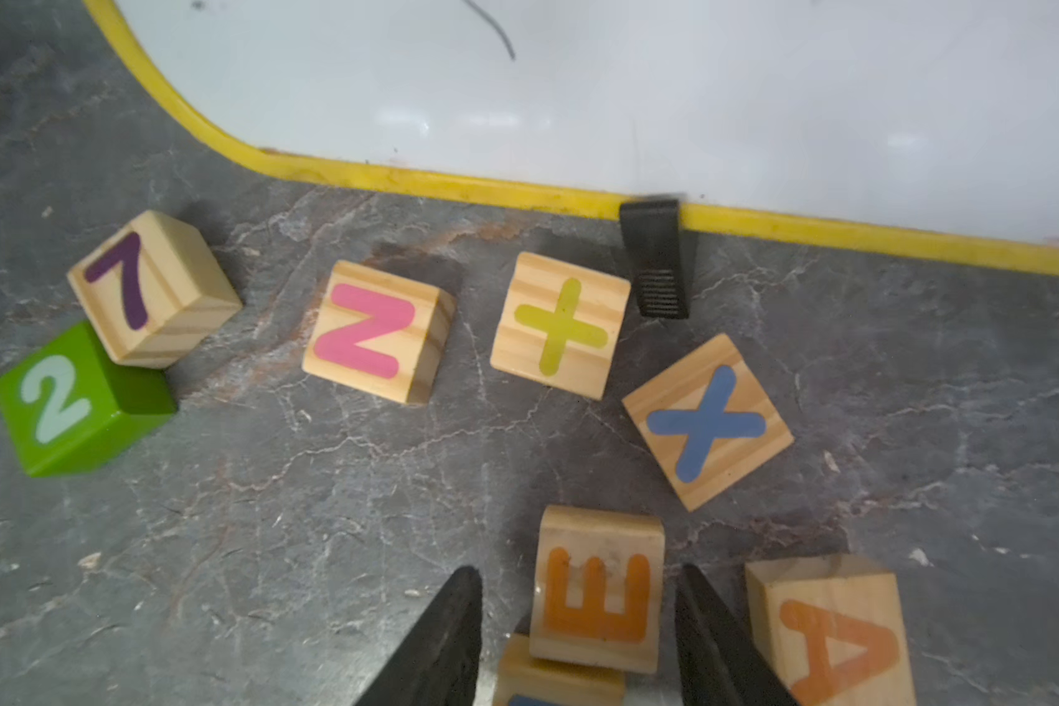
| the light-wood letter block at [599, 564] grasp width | 3.0 centimetres |
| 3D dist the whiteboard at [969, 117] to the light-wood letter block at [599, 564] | 11.0 centimetres |
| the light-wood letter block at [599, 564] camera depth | 9.9 centimetres |
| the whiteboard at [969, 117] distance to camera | 7.4 centimetres |
